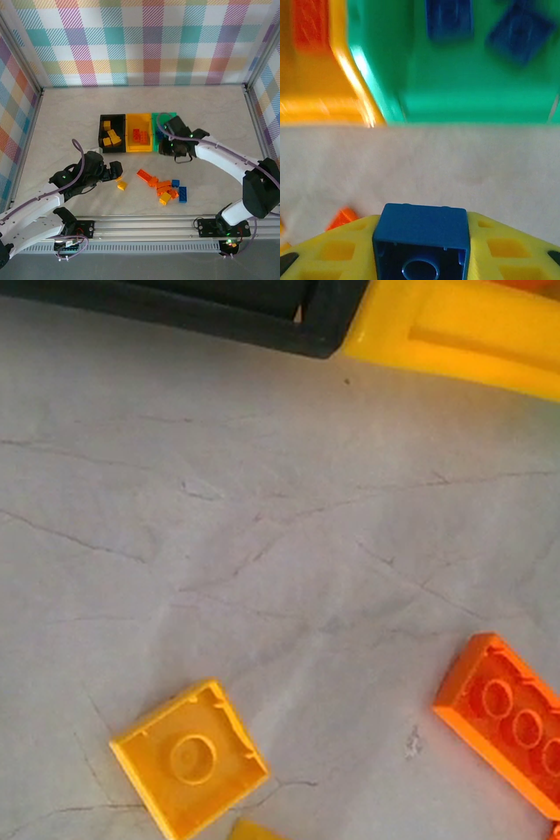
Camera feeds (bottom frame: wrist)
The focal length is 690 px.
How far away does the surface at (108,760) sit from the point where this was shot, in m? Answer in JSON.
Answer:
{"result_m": 0.179}
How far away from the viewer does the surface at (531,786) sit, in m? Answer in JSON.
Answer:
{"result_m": 0.227}
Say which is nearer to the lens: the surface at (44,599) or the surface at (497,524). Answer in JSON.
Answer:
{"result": "surface at (44,599)"}
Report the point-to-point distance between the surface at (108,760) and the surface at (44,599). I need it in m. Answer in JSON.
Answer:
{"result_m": 0.046}
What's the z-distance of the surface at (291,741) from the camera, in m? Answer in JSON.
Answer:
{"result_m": 0.205}
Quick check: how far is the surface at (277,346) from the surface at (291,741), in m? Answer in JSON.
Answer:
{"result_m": 0.114}
